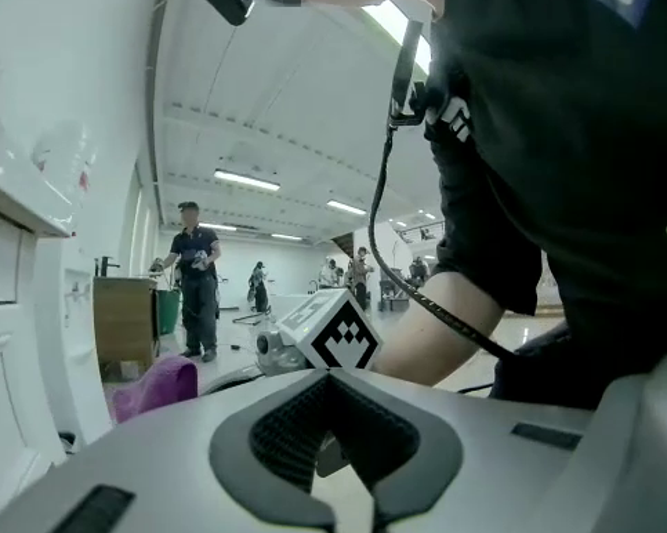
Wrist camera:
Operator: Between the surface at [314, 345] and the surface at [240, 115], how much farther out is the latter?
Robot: Something like 209 cm.
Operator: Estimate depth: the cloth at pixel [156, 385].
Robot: Its depth is about 10 cm.
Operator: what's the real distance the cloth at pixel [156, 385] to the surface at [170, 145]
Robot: It's about 381 cm.
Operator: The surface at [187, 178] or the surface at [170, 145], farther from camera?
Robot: The surface at [187, 178] is further away.
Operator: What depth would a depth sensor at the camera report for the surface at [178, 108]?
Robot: Maybe 183 cm.
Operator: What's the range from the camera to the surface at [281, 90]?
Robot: Somewhere near 195 cm.
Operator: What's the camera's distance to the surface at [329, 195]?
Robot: That's 465 cm.
